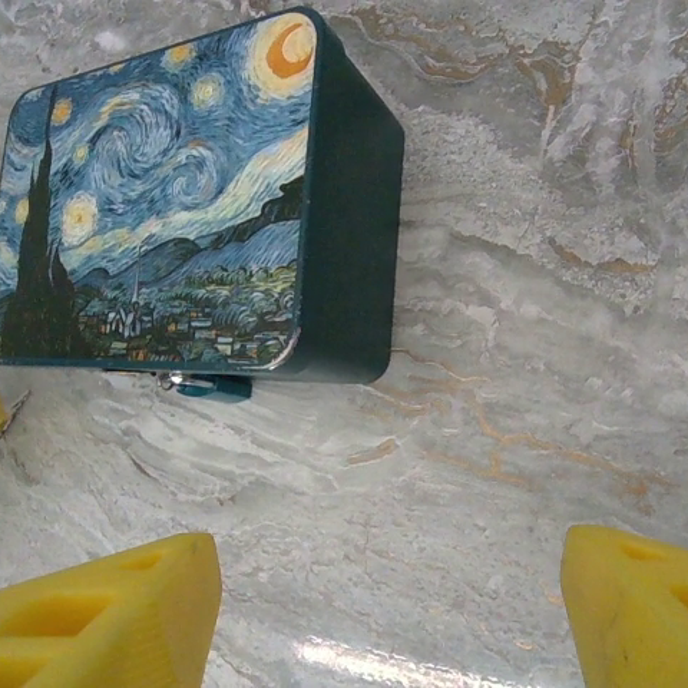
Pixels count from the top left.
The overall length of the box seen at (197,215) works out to 18 centimeters.
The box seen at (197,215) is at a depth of 20 centimeters.
